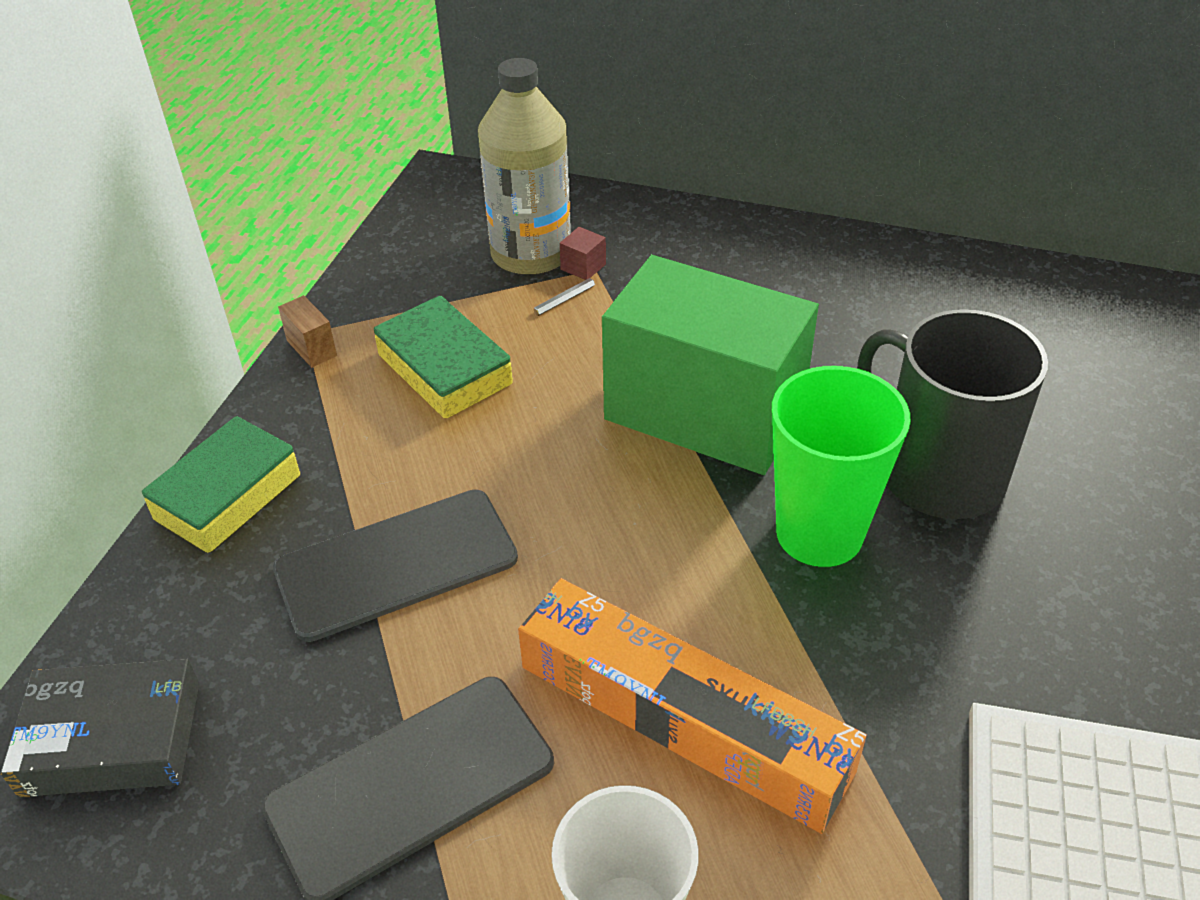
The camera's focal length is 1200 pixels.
Ranking the cube located at <583, 253> and pixel <515, 47> by depth, the farther comes out as pixel <515, 47>.
Ranking pixel <780, 833> and the mug located at <956, 428> by depth, the farther comes out as the mug located at <956, 428>.
Ranking pixel <795, 708> and the box located at <702, 359> by depth, the farther comes out as the box located at <702, 359>.
